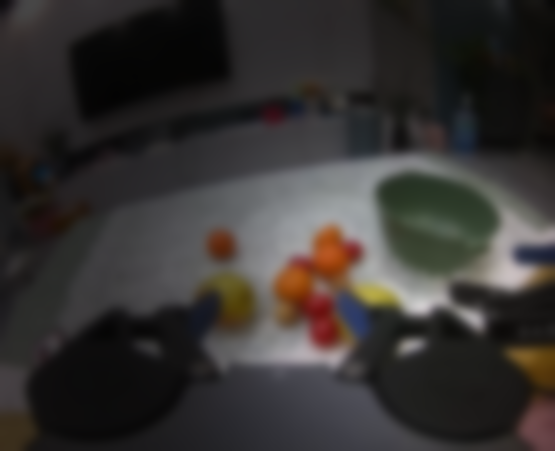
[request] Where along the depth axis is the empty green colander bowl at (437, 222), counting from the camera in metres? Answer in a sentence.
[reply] The empty green colander bowl at (437, 222) has a depth from the camera of 0.39 metres.
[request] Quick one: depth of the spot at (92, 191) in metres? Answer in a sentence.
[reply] The z-distance from the camera to the spot at (92, 191) is 1.59 metres.
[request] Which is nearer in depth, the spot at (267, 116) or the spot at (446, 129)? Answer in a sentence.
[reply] Measured from the camera, the closer of the spot at (267, 116) and the spot at (446, 129) is the spot at (267, 116).
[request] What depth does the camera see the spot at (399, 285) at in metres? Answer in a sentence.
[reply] In camera coordinates, the spot at (399, 285) has a depth of 0.30 metres.
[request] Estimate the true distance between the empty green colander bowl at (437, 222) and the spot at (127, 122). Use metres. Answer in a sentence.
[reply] Measured point to point, the empty green colander bowl at (437, 222) and the spot at (127, 122) are 2.07 metres apart.
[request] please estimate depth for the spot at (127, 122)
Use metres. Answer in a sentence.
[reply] The range from the camera to the spot at (127, 122) is 1.62 metres.
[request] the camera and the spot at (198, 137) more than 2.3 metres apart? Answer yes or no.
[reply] no
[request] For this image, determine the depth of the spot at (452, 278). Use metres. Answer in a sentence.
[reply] The camera sees the spot at (452, 278) at a depth of 0.29 metres.
